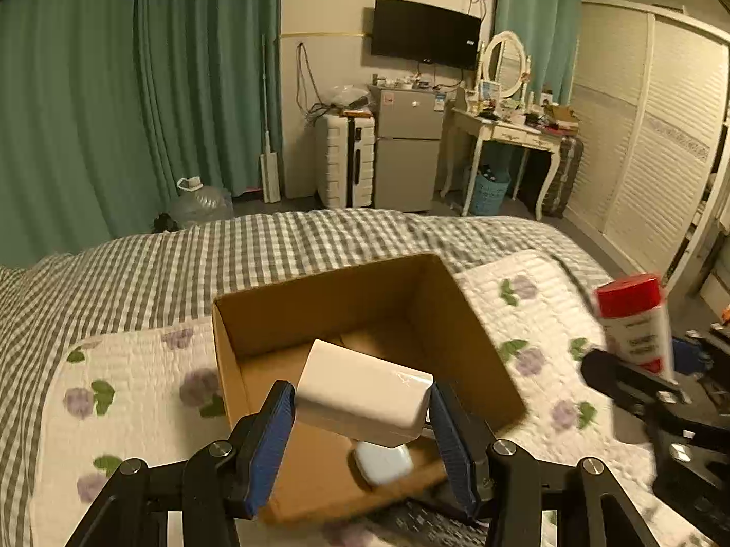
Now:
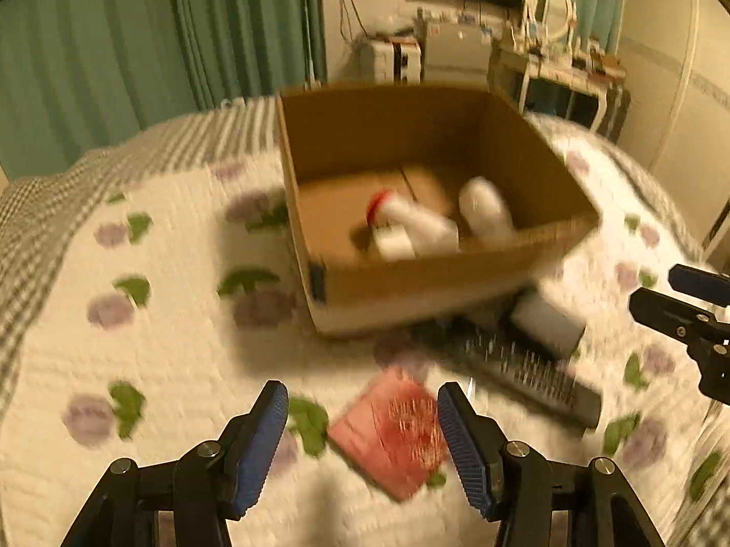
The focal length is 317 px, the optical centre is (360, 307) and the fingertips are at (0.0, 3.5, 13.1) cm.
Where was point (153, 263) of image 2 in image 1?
[122, 440]
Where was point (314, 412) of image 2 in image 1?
out of view
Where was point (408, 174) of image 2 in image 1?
[348, 342]
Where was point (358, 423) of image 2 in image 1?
out of view
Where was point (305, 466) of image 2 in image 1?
out of view
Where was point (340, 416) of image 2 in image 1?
out of view
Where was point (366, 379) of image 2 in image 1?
out of view
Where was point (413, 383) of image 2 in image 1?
out of view
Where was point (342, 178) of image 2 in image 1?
[284, 353]
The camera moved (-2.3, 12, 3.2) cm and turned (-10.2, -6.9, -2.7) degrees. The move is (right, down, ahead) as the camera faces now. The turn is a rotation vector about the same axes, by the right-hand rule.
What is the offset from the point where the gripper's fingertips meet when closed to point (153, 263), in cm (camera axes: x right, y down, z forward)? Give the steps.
Same point in image 1: (122, 440)
Lens distortion: too large to triangulate
Depth: about 24.8 cm
Right of the camera: about -19.2 cm
Down from the camera: about -4.1 cm
From the fingertips = (right, down, depth) - fingertips = (-19.2, -4.1, 24.8) - (0.0, 3.5, 13.1) = (-19.2, -7.6, 11.7) cm
Would closing now pinch that exact spot? no
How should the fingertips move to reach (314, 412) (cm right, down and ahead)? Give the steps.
Same point in image 1: out of view, so can't triangulate
Depth: about 19.7 cm
Right of the camera: about -3.0 cm
Down from the camera: about 6.9 cm
From the fingertips = (right, down, depth) - fingertips = (-3.0, 6.9, 19.7) - (0.0, 3.5, 13.1) = (-3.0, 3.4, 6.6) cm
Would closing now pinch that exact spot? no
